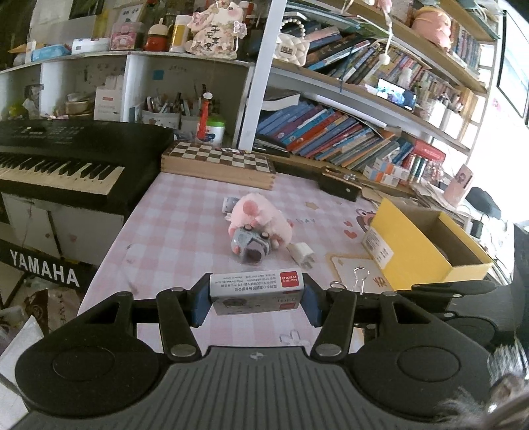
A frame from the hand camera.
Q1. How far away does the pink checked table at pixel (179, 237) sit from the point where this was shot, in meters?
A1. approx. 0.400 m

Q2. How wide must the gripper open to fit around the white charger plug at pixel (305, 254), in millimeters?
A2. approx. 34 mm

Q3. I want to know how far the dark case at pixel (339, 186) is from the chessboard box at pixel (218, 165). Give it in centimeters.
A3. approx. 35.7 cm

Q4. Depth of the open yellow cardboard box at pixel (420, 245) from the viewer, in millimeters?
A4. approx. 355 mm

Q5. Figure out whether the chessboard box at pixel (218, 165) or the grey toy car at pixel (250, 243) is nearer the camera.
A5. the grey toy car

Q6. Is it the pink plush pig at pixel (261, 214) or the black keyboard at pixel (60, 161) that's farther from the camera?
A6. the black keyboard

